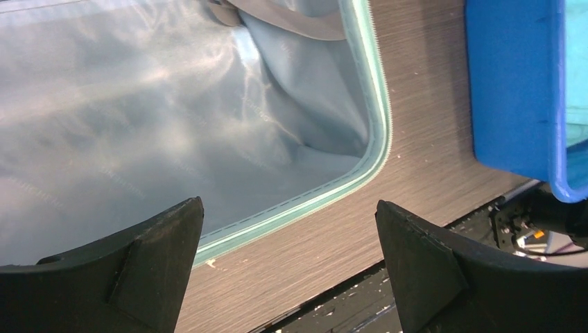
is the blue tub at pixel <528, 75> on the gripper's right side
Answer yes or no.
Yes.
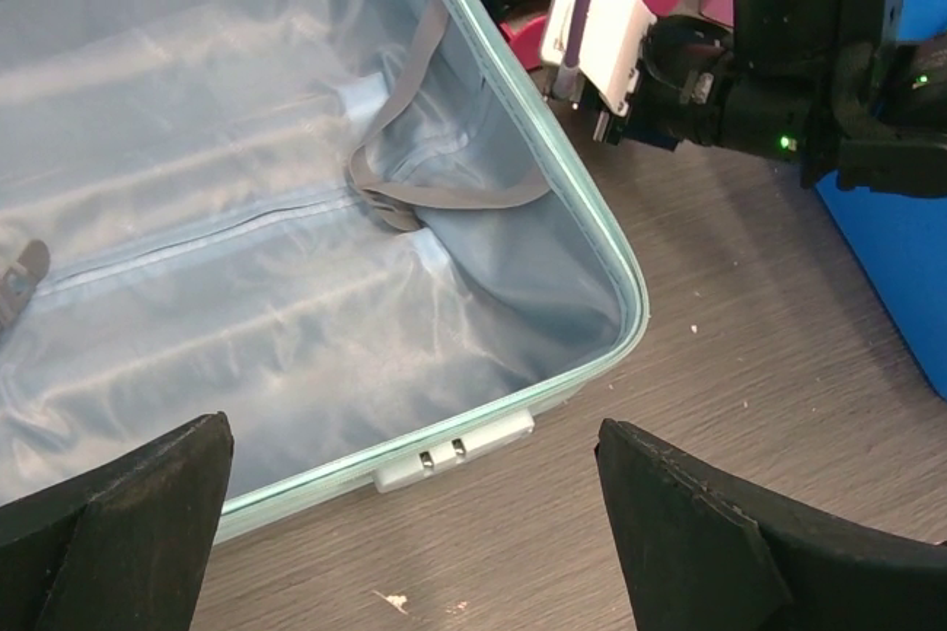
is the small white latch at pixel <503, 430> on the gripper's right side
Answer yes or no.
Yes.
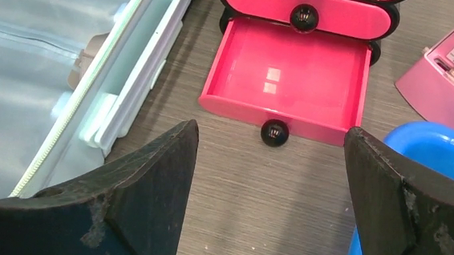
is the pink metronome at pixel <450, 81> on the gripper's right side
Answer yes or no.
Yes.
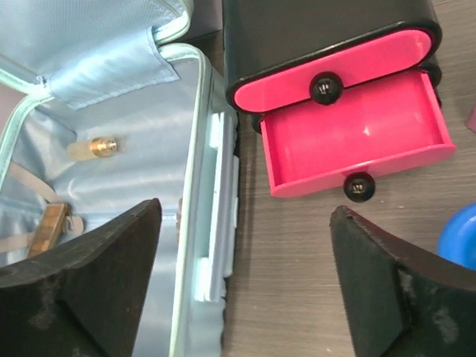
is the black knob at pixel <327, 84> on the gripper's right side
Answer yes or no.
Yes.
